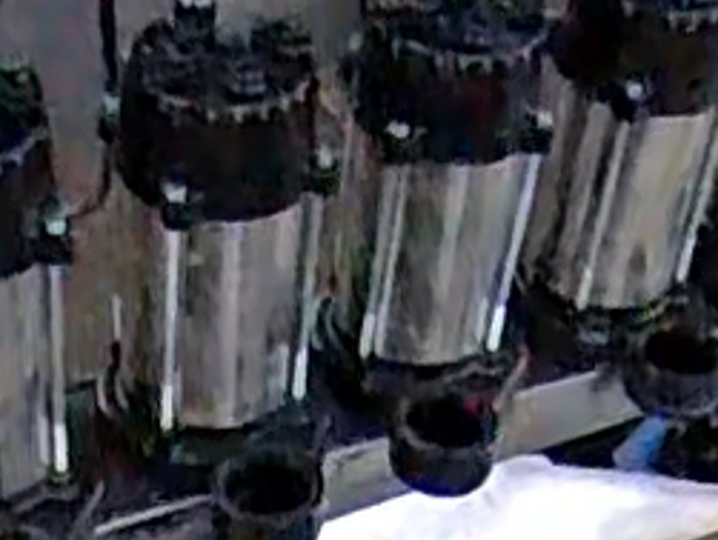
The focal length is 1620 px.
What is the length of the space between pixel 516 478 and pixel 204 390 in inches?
29.62

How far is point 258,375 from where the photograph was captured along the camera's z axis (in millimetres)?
820

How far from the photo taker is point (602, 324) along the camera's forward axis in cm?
94.3

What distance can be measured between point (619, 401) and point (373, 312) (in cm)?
17.5

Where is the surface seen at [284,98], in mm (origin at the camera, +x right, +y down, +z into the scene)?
(-33, -76, 726)

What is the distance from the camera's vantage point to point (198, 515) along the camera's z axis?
82.3 centimetres

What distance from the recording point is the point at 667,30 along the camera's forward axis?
2.720 feet

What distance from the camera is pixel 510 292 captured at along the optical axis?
34.82 inches

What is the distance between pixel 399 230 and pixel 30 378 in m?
0.202

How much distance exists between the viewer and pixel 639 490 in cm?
148.8

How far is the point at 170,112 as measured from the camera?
28.23 inches

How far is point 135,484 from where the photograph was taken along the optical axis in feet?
2.709

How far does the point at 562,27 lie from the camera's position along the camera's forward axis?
2.712 feet

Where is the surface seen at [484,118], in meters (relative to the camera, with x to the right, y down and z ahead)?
(0.061, -0.073, 0.794)

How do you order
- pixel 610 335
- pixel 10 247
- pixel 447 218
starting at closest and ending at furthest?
pixel 10 247
pixel 447 218
pixel 610 335

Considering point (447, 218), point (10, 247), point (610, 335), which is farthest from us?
point (610, 335)

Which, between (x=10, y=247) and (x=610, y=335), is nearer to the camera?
(x=10, y=247)

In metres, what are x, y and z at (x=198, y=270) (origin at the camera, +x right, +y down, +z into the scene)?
(-0.074, 0.000, 0.753)

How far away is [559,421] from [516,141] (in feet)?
0.711

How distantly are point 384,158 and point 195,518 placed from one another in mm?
207

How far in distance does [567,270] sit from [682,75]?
13.3 cm
